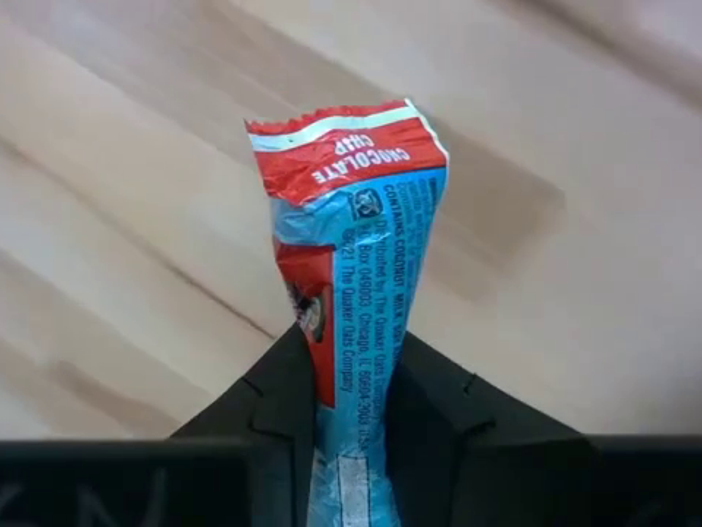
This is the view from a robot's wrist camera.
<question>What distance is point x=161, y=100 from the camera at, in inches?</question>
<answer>6.2in</answer>
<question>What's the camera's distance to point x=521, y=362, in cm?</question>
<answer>15.6cm</answer>
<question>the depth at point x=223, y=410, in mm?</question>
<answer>64mm</answer>
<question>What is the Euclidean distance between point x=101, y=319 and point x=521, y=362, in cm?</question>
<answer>16.1cm</answer>
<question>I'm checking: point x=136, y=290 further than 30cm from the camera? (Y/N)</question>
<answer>N</answer>
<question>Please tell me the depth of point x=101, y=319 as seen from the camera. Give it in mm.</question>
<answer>189mm</answer>
